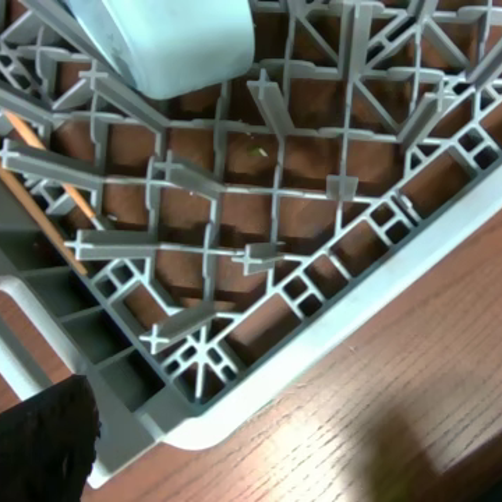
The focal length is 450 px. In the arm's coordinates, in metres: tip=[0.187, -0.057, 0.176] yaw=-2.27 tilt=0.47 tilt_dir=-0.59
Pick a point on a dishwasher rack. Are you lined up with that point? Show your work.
Dishwasher rack: at (328, 279)
Where the gripper would land: (326, 321)
Error right in the image ≈ 0.001 m
Error up in the image ≈ 0.023 m
Image right, in the arm's axes = (cos(yaw), sin(yaw)) = (cos(-2.27), sin(-2.27)) = (-0.644, -0.765)
Image up, in the arm's axes = (-sin(yaw), cos(yaw)) = (0.765, -0.644)
Move = error right · image right + error up · image up = 0.001 · (-0.644, -0.765) + 0.023 · (0.765, -0.644) = (0.017, -0.016) m
New position = tip + move = (0.187, -0.057) + (0.017, -0.016) = (0.204, -0.073) m
Distance to move = √(0.017² + (-0.016)²) = 0.023 m
Lined up (within 0.02 m)? 0.023 ≥ 0.02, so no
